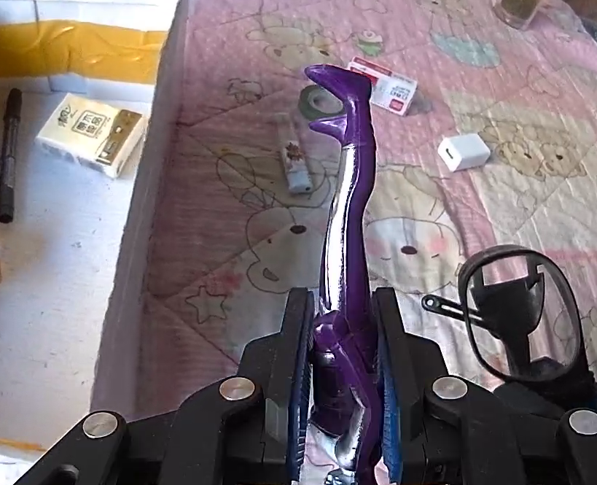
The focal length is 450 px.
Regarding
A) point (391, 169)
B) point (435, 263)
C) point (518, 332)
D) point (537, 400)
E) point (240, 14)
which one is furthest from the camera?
point (240, 14)

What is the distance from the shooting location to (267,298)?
30.4cm

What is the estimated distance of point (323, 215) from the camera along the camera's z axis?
34.9 cm

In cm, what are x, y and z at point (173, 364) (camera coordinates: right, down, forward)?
(-7.8, 7.7, 26.8)

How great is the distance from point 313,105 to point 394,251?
0.523 ft

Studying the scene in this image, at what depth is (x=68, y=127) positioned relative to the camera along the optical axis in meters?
0.31

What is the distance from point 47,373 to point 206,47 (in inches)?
13.39

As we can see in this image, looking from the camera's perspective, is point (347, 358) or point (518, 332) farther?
point (518, 332)

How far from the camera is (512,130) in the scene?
46.0 cm

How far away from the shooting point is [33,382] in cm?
23.9

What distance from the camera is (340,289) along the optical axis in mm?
106

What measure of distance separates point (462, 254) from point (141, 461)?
324mm

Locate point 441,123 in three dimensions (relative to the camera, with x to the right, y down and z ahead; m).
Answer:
(0.147, -0.121, 0.436)

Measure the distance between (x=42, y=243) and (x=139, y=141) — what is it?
115mm

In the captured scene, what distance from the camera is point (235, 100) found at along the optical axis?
393 millimetres

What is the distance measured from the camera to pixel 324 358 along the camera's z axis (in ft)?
0.34

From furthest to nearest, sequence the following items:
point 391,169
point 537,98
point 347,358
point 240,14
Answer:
point 537,98
point 240,14
point 391,169
point 347,358

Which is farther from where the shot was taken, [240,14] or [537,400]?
[240,14]

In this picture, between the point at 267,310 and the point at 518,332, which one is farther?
the point at 267,310

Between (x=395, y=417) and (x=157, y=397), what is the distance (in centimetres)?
21.4

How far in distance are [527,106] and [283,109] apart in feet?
1.05

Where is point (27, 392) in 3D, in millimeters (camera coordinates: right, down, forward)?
(-170, 98, 235)

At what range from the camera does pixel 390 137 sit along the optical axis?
0.41m
